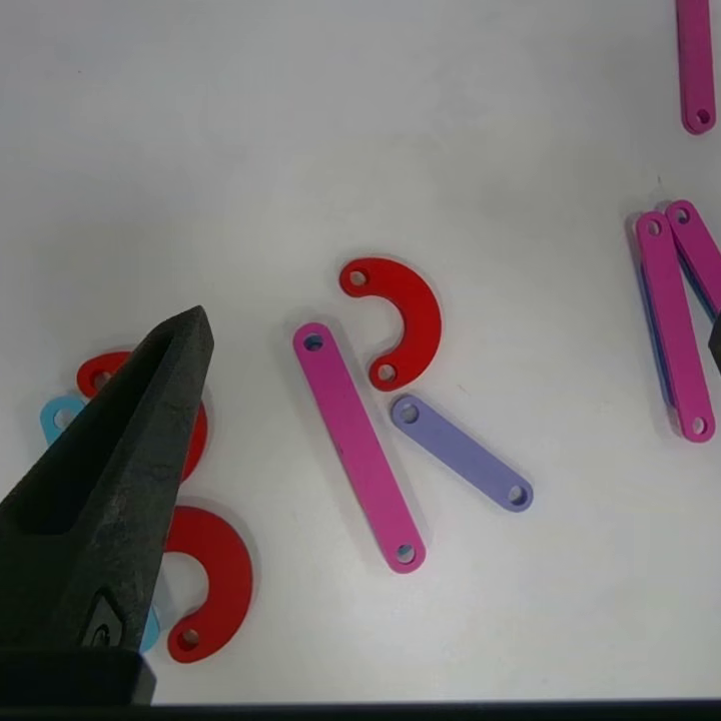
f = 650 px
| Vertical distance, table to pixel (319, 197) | 0.0 inches |
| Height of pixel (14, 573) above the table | 9.8 inches |
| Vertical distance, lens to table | 12.9 inches |
